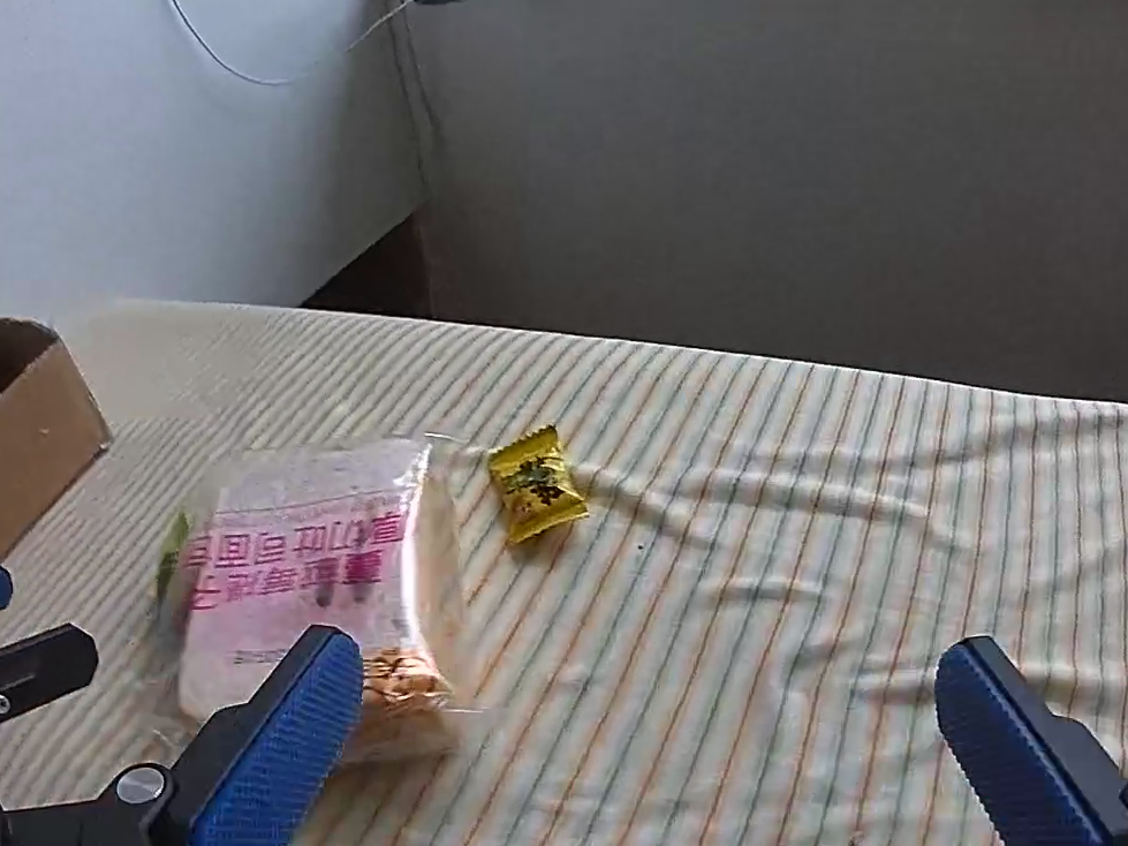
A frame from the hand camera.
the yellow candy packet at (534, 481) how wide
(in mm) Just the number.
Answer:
25
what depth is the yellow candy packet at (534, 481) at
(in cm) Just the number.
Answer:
24.0
